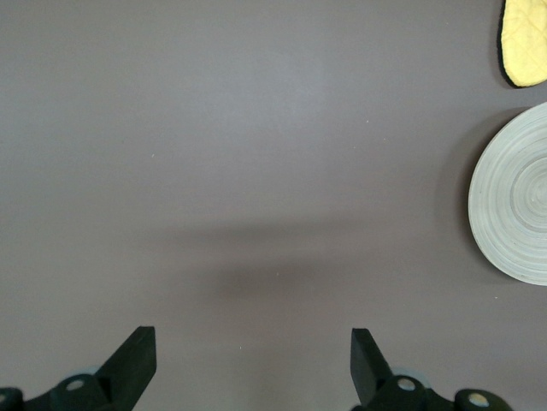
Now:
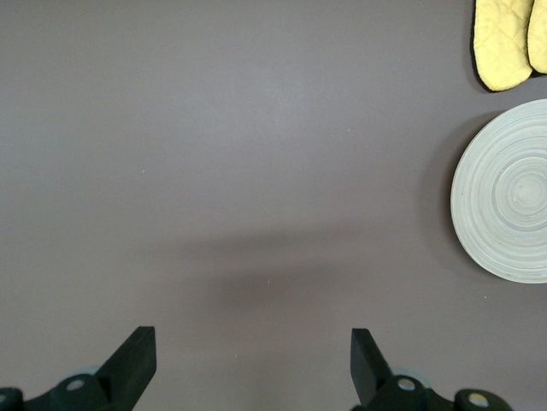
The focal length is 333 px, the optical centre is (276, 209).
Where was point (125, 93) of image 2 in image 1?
[136, 73]
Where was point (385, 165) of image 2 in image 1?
[403, 159]
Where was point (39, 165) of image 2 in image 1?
[44, 145]
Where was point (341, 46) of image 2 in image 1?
[364, 33]
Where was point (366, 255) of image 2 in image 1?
[378, 250]
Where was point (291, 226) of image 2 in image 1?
[303, 218]
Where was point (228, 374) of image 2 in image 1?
[232, 366]
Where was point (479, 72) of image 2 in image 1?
[505, 66]
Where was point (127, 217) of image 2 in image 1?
[135, 202]
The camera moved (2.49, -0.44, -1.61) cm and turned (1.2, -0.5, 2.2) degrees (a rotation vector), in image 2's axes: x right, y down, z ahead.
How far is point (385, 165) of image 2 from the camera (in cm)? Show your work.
In image 1: (403, 159)
Lens distortion: small
With the camera's turn undone = (403, 159) rotated by (-1.2, 0.5, -2.2) degrees = (404, 161)
Disparity in x = 404 − 385 = 19 px
Pixels from centre = 404 − 276 = 128 px
Depth = (focal length × move right − pixels from centre × move ahead) ÷ disparity = (333 × 2.49 − 128 × (-1.61)) ÷ 19 = (829.17 − (-206.08)) ÷ 19 = 1035.25 ÷ 19 = 54.5 cm
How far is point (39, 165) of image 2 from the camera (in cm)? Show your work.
In image 1: (44, 145)
Lens distortion: small
With the camera's turn undone = (44, 145) rotated by (-1.2, 0.5, -2.2) degrees = (47, 161)
Disparity in x = 47 − 39 = 8 px, too small to triangulate
Depth ≈ 53.6 cm
